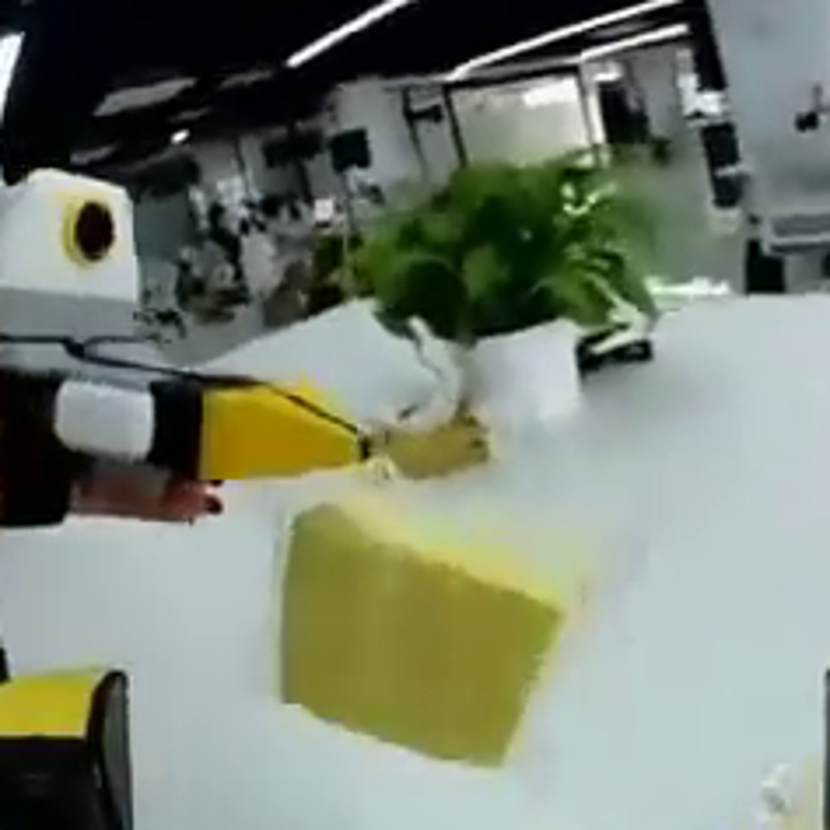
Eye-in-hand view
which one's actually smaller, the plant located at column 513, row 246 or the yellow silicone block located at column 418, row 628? the yellow silicone block
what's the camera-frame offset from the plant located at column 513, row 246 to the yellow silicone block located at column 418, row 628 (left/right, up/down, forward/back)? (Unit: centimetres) left 5.9 cm, down 20.3 cm, back 60.1 cm
